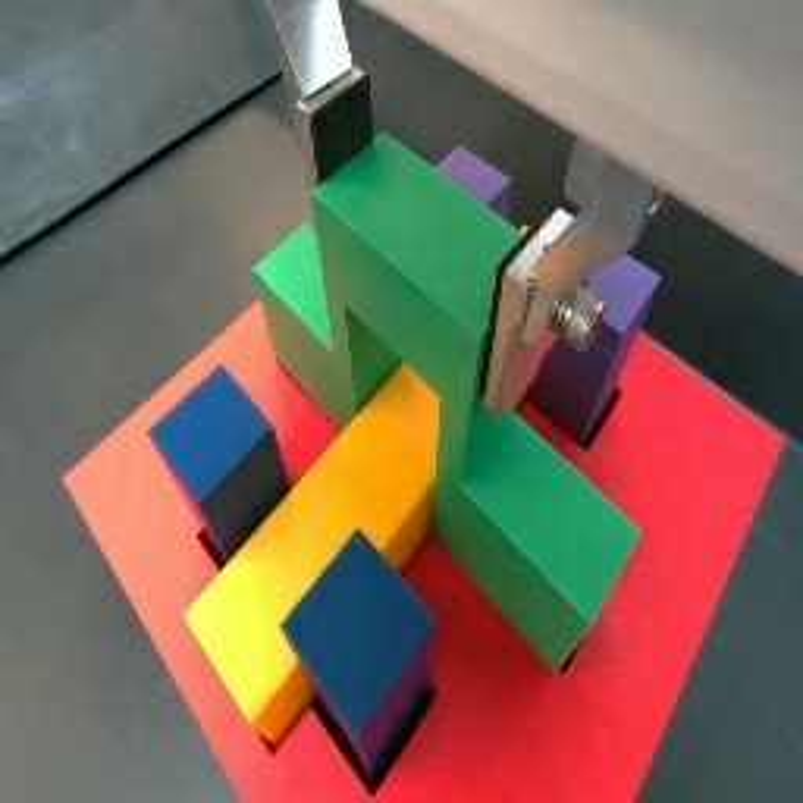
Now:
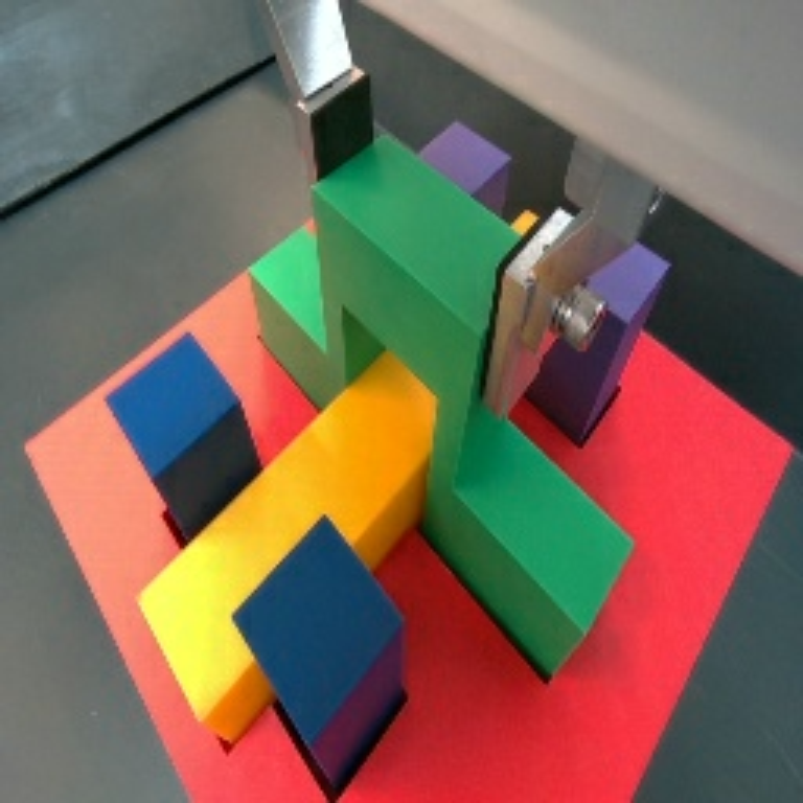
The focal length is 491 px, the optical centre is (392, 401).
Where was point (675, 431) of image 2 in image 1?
[675, 428]
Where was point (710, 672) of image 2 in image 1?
[714, 653]
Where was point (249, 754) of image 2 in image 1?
[292, 753]
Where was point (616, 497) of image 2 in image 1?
[621, 494]
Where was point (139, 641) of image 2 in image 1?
[183, 654]
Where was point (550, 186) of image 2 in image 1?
[549, 194]
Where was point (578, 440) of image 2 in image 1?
[581, 441]
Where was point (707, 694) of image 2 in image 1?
[712, 674]
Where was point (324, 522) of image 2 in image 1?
[358, 534]
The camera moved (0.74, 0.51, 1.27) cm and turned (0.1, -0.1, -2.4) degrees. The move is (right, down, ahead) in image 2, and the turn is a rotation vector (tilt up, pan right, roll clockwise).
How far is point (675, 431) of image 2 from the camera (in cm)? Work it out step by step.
In image 1: (675, 428)
Lens distortion: small
With the camera's turn undone = (675, 428) rotated by (-0.1, 0.1, 2.4) degrees = (675, 441)
Parallax in y = 441 − 431 = 10 px
Pixels from centre = 441 − 401 = 40 px
Depth = (focal length × move down − pixels from centre × move ahead) ÷ parallax = (491 × 0.51 − 40 × 1.27) ÷ 10 = (250.41 − 50.8) ÷ 10 = 199.61 ÷ 10 = 20.0 cm
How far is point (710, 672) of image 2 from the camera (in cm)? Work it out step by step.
In image 1: (714, 653)
Lens distortion: small, but non-square pixels can throw off triangulation
Depth by eye ≈ 21.5 cm
